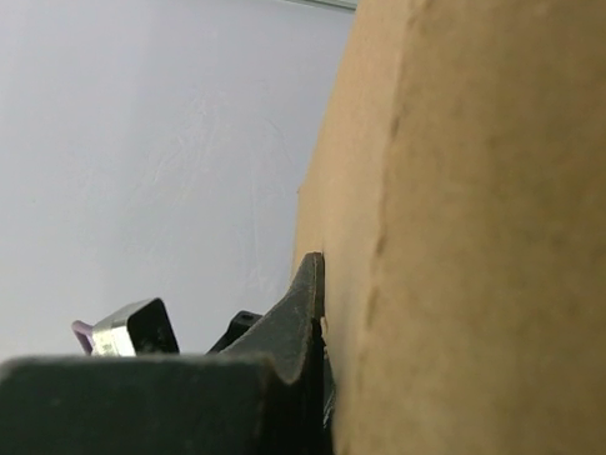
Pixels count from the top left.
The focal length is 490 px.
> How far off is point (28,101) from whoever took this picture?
0.696 m
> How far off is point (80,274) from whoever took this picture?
0.690 m
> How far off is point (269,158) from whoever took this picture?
0.716 m
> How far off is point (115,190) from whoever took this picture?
0.698 m
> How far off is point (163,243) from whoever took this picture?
0.700 m
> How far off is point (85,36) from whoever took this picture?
0.705 m
